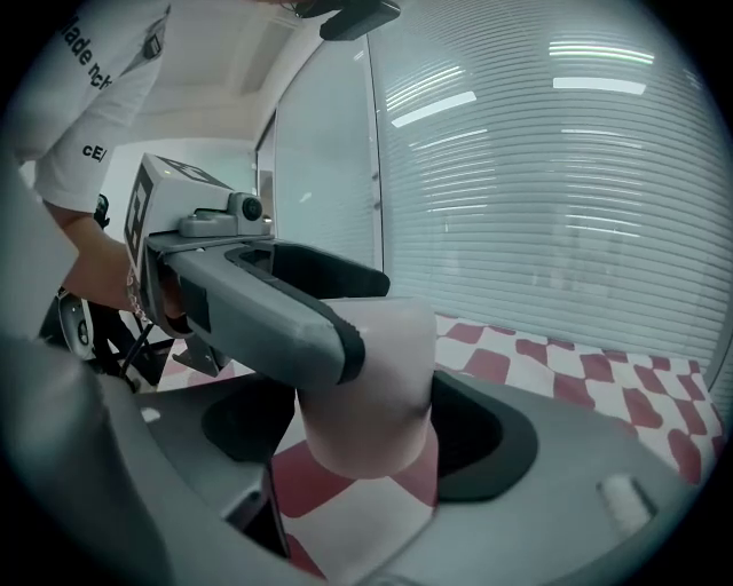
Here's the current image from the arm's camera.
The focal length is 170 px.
Which is the far one, the spot at <360, 180> or the spot at <488, 282>? Answer: spot at <360, 180>
Camera distance of the spot at <307, 236>? [millimetres] Digits only. Answer: 942
What's the depth to the spot at <452, 191>? [millimetres] Digits only. Answer: 373
What distance is the spot at <385, 254> from the camera at? [millimetres] Digits only. Answer: 560
